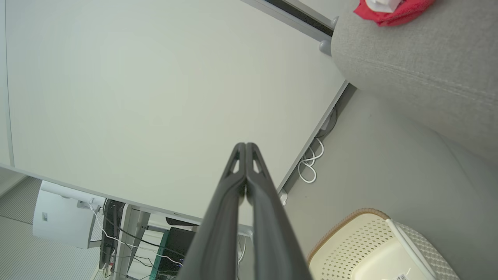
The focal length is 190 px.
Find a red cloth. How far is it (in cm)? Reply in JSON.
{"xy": [397, 18], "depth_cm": 20.5}
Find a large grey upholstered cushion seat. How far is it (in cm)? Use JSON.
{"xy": [422, 63], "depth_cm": 19.0}
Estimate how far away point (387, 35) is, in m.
0.237
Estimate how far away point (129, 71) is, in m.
0.657
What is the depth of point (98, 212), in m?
1.008
